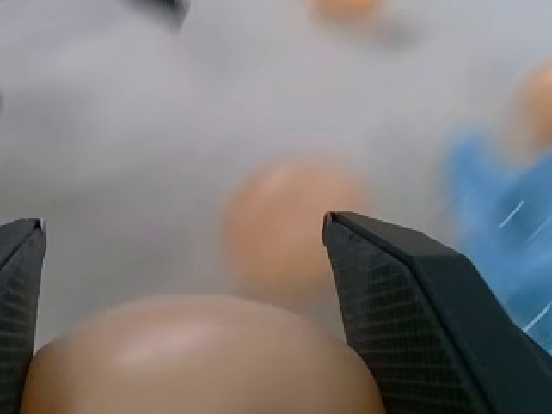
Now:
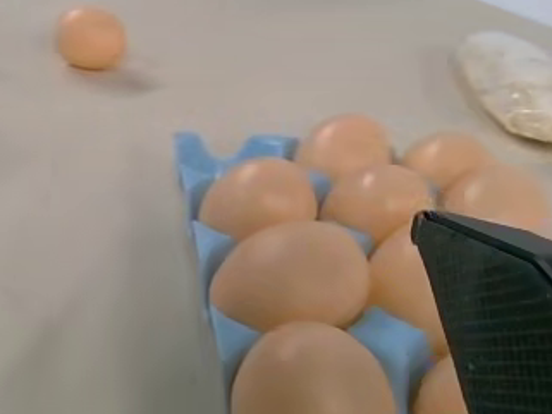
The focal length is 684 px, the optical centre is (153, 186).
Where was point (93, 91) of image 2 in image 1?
[342, 49]
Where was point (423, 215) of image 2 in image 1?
on the gripper
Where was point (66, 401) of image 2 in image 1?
out of view
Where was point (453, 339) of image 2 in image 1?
on the gripper
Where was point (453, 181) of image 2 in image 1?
out of view
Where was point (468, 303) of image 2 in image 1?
on the gripper
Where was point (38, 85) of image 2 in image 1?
[277, 39]
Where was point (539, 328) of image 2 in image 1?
on the gripper
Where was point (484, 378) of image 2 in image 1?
on the gripper
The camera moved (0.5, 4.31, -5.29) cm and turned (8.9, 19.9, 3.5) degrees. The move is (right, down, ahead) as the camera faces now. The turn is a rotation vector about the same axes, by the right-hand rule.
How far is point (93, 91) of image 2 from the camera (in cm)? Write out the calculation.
Same point in image 1: (342, 49)
Lens distortion: small
With the camera's turn undone = (342, 49) rotated by (-8.9, -19.9, -3.5) degrees = (93, 157)
Disparity in y = 157 − 91 = 66 px
Pixels from centre = 157 − 186 = -29 px
Depth = (focal length × move down − pixels from centre × move ahead) / disparity = (684 × 4.31 − (-29) × (-5.29)) / 66 = (2948.04 − 153.41) / 66 = 2794.63 / 66 = 42.3 cm
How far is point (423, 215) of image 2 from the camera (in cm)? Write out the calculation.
Same point in image 1: it moves with the camera, so can't triangulate
Estimated depth ≈ 10.1 cm
